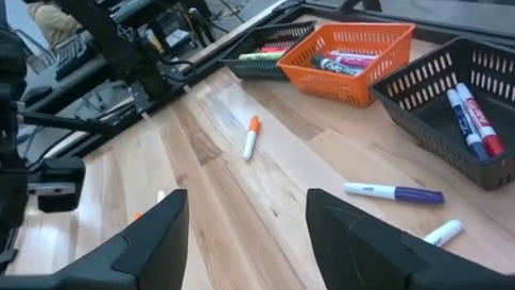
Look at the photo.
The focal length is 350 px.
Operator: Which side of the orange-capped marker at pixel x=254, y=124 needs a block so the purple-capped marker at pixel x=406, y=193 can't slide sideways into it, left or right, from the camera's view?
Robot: right
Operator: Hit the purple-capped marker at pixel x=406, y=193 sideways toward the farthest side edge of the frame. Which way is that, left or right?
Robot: left
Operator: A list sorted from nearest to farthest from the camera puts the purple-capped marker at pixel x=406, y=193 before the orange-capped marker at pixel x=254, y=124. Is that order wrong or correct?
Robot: correct
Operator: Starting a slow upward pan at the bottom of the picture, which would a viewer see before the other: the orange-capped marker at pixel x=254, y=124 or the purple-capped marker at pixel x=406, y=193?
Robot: the purple-capped marker
